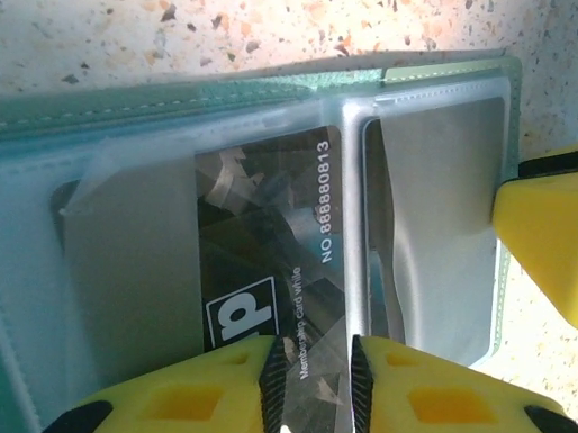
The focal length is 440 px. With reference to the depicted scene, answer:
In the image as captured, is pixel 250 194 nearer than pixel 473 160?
Yes

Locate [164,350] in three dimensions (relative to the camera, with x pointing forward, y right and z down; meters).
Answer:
(0.084, -0.023, 0.025)

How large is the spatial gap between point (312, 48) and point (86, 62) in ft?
0.15

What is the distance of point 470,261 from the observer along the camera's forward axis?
13.6 centimetres

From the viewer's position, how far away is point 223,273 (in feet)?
0.28

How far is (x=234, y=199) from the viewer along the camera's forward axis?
86 millimetres

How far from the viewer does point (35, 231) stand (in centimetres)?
7.1

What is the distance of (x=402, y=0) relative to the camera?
10.3 cm

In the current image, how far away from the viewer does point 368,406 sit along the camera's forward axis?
7.1 centimetres

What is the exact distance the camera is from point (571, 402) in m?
0.22

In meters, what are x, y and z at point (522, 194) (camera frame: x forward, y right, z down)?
(0.117, 0.064, -0.006)

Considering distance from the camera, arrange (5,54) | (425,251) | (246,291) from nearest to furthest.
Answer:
(5,54)
(246,291)
(425,251)

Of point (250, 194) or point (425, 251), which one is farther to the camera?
point (425, 251)

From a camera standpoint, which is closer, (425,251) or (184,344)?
(184,344)

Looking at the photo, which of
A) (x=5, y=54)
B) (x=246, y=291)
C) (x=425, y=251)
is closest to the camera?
(x=5, y=54)

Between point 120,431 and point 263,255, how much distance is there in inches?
1.63

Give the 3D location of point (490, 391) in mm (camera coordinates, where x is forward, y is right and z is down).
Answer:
(65, 30, 26)

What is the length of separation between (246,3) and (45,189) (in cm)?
5.0

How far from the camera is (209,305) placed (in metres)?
0.09

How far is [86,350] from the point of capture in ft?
0.26

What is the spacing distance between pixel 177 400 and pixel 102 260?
26 millimetres

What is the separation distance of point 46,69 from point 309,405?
0.09 m

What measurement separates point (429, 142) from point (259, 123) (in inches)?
1.99
